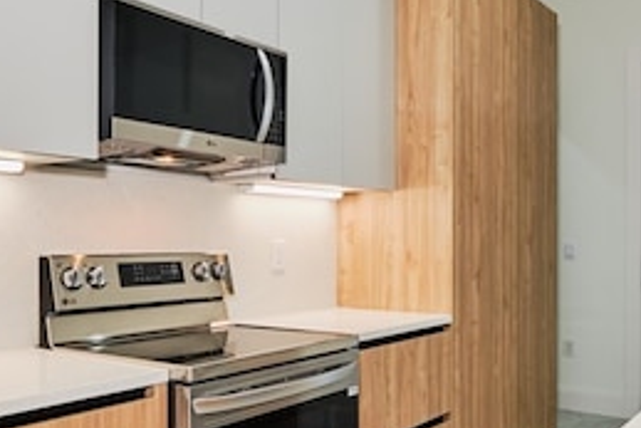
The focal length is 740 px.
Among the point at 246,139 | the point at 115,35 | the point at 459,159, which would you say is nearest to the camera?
the point at 115,35

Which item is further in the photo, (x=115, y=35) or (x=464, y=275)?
(x=464, y=275)

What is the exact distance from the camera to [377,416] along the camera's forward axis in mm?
2549

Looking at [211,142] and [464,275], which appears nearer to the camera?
[211,142]

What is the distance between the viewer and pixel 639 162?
4.48 meters

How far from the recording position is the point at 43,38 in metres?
1.81

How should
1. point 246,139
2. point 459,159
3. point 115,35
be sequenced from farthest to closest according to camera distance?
1. point 459,159
2. point 246,139
3. point 115,35

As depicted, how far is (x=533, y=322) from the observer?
148 inches

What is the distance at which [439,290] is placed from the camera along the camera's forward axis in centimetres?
303

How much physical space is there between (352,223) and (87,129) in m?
1.58

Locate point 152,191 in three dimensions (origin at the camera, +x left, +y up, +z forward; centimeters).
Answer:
(55, 7, 241)

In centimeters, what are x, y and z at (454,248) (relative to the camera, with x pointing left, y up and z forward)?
(-55, -14, 303)

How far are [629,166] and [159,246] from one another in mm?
3219

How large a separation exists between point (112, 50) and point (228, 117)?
443 mm

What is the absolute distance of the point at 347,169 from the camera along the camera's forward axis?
9.40ft

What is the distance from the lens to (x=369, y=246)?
10.6ft

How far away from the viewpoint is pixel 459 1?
3.10m

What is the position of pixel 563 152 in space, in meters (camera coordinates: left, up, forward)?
(-1.57, 0.40, 4.77)

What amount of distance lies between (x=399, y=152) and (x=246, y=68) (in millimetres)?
1039

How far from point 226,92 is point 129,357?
84cm

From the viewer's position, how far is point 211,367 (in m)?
1.80

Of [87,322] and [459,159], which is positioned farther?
[459,159]

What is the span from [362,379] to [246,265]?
2.07 feet
